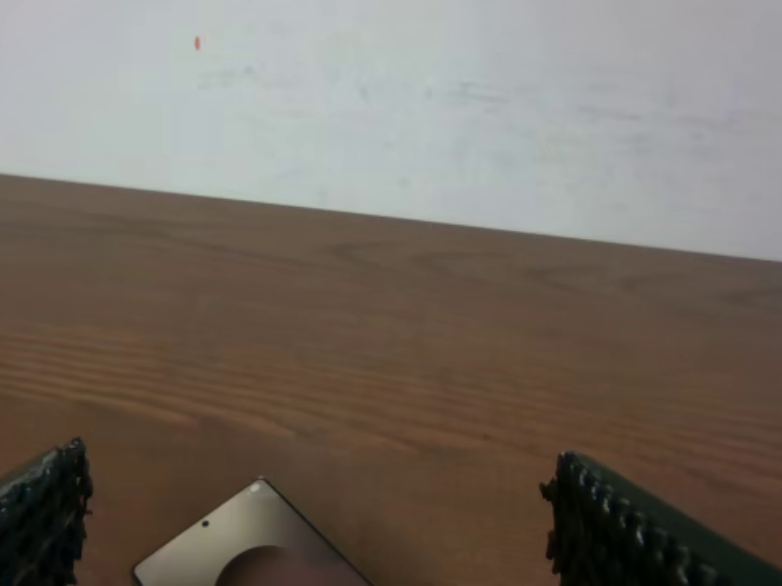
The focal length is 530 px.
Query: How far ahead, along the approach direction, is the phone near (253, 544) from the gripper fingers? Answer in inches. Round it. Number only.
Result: 4
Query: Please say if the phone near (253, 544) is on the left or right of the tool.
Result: left
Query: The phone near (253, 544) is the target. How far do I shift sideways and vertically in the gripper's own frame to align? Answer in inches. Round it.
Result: left by 1, down by 6
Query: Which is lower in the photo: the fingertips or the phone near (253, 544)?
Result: the phone near (253, 544)
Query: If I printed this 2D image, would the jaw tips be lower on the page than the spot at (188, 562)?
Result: no
